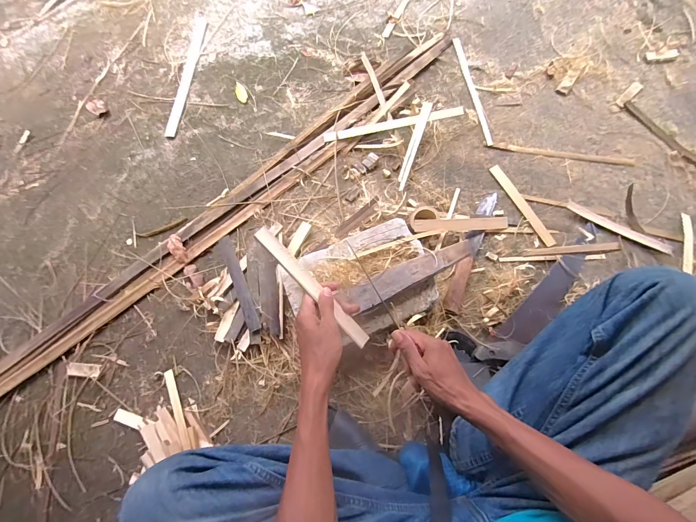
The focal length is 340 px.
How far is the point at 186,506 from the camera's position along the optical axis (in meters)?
0.336

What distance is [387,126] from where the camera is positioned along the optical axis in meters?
0.836

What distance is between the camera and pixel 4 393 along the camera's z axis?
71.5cm

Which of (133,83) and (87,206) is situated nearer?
(87,206)

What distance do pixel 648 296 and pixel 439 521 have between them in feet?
1.204

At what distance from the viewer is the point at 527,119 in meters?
0.851

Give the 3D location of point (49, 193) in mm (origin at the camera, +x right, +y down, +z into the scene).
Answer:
(-749, -168, 847)

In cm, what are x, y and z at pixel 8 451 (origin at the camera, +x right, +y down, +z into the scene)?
(-69.2, 38.8, 68.9)

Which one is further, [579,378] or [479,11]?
[479,11]

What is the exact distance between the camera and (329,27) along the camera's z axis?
0.955 meters

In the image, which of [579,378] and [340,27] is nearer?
[579,378]

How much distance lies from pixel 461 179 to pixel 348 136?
0.977 feet

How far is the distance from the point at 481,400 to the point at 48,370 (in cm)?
87.9

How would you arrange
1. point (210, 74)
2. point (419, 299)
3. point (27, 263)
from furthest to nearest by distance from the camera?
point (210, 74)
point (27, 263)
point (419, 299)

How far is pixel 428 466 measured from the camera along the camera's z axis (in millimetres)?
507

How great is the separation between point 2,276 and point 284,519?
905mm

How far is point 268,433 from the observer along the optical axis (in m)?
0.689

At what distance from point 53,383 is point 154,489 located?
59.1 centimetres

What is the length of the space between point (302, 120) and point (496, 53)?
0.549 meters

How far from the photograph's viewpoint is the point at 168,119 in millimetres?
901

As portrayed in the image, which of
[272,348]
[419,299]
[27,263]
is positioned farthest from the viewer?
[27,263]

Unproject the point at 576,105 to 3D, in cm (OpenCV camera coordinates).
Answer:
(57.1, -38.7, 84.3)

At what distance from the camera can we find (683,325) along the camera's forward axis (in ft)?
1.245
